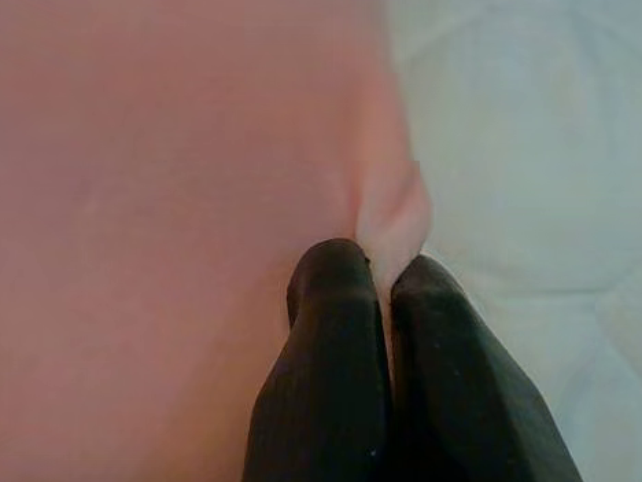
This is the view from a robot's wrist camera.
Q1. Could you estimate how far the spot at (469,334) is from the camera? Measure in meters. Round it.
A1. 0.07 m

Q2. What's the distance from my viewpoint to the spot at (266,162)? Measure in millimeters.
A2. 107 mm

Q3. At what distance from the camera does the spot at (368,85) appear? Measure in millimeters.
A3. 124 mm

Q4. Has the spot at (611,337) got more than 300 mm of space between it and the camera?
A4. No

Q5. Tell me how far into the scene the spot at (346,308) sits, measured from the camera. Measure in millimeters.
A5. 73 mm

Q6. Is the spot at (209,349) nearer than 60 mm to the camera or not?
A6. No

